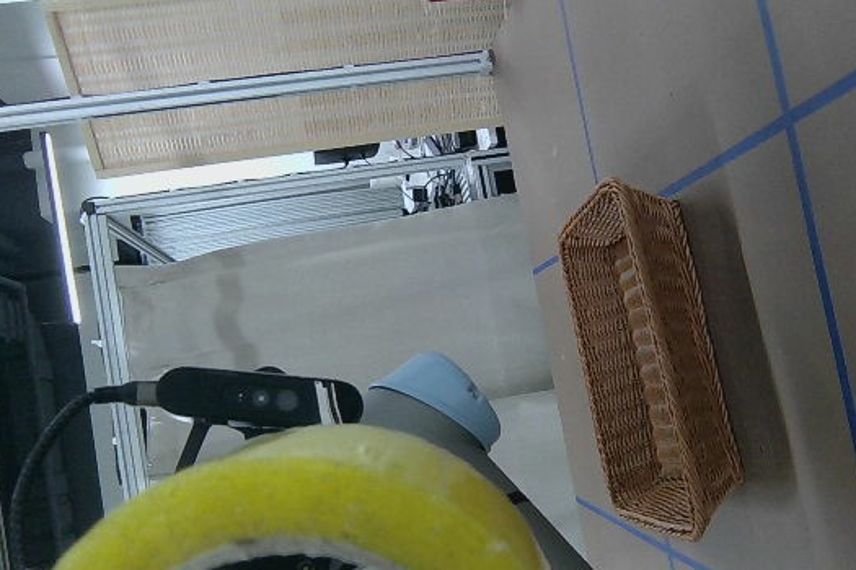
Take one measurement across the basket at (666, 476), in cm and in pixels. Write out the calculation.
Actual size ≈ 34.1 cm
Edge pixels: (604, 182), (689, 539)
Size in pixels = √((689 - 604)² + (539 - 182)²) = 367 px
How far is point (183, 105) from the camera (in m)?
1.38
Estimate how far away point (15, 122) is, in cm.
135.4
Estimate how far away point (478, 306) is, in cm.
184.5
